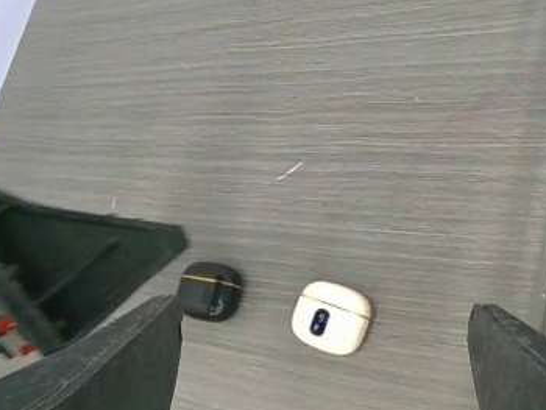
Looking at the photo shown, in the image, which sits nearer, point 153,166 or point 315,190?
point 315,190

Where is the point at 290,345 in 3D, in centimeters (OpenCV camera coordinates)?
(1.3, 10.0, 43.0)

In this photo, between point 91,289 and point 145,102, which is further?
point 145,102

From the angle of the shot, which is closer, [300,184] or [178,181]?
[300,184]

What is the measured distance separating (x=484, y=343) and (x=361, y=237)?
0.994 feet

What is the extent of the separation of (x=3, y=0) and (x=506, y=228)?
71.2cm

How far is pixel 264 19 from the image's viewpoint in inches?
22.25

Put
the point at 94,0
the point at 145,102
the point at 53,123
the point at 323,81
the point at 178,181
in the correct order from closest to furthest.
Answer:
the point at 323,81, the point at 178,181, the point at 145,102, the point at 53,123, the point at 94,0

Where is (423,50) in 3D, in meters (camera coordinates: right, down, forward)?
(0.115, -0.117, 0.463)

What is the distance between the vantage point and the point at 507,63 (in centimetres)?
42.4

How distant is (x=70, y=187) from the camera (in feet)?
2.026

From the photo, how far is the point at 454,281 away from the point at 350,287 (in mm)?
74

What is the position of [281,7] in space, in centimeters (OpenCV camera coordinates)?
(0.9, -17.6, 55.9)

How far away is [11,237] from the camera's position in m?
0.260

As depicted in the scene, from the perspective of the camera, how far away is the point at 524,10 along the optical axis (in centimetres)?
43.1

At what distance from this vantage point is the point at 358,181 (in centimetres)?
45.2

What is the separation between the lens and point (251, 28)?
1.868ft

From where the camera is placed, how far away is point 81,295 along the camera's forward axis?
273 mm

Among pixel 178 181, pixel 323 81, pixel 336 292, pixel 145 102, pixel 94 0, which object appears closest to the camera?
pixel 336 292

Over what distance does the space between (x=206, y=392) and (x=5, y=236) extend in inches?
9.39

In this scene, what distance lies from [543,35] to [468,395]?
0.828 feet

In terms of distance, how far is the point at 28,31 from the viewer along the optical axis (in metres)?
0.762

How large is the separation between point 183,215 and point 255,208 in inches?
2.82
